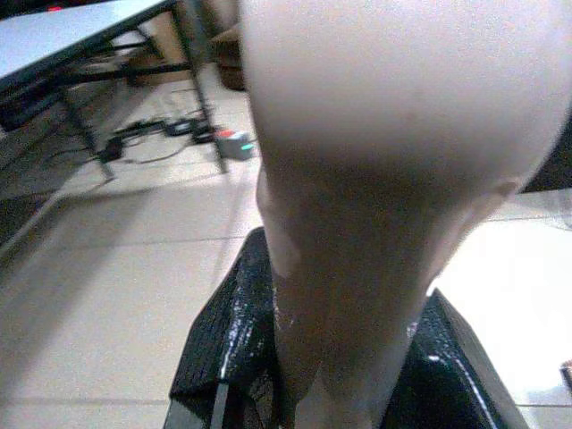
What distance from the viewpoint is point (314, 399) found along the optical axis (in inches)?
2.24

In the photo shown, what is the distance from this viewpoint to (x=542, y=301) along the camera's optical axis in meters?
0.823

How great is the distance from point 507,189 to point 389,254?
22 mm

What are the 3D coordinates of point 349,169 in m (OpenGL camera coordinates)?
(0.008, 0.006, -0.046)

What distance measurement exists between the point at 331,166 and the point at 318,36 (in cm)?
1.6

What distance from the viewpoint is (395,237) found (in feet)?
0.159

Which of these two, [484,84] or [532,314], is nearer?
[484,84]

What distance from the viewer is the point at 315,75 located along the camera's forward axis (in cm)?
4.6

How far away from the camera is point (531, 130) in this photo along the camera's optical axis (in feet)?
0.152

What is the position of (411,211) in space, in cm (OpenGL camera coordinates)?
(1.6, 0.0, -4.7)

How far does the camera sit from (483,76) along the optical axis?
0.043m

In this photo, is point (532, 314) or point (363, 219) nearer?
point (363, 219)

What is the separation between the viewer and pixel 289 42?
46 millimetres

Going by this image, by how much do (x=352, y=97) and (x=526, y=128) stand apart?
0.023 meters

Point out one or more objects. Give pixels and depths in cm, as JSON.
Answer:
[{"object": "broom handle", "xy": [375, 179], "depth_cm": 4.6}]

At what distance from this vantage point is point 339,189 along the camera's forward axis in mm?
47

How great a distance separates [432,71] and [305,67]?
0.61 inches
